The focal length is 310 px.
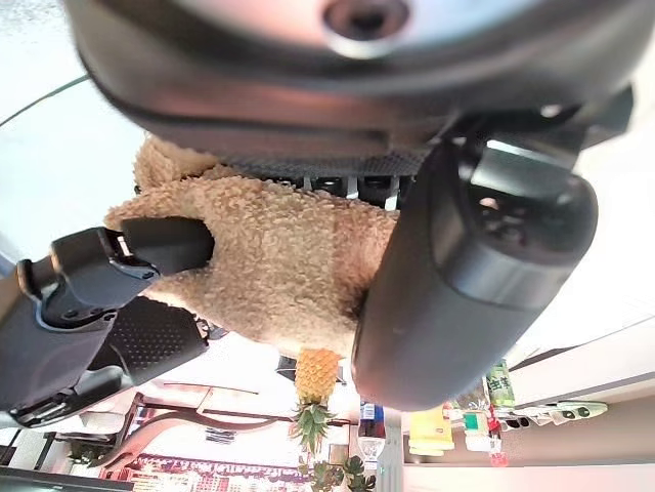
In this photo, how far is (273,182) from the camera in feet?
0.316

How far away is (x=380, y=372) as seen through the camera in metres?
0.088

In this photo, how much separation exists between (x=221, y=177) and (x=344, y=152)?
0.161 feet

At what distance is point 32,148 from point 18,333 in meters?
0.313

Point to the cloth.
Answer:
[275,261]

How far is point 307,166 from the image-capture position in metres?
0.078

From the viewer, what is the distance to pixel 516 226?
0.184 ft

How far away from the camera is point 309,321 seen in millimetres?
95

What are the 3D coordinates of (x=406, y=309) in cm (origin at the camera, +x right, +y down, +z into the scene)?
(1.5, 1.2, 7.2)

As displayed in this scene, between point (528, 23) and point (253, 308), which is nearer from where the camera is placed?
point (528, 23)

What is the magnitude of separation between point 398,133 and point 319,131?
1.6 centimetres

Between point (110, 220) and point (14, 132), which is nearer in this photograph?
point (110, 220)

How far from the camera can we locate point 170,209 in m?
0.104

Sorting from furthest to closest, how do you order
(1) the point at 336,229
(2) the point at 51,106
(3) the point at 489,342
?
(2) the point at 51,106 > (1) the point at 336,229 > (3) the point at 489,342

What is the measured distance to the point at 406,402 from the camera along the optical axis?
0.094 meters

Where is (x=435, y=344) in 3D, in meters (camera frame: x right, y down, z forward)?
(0.022, 0.021, 0.074)

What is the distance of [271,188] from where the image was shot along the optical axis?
0.096m

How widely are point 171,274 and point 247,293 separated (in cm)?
2.9
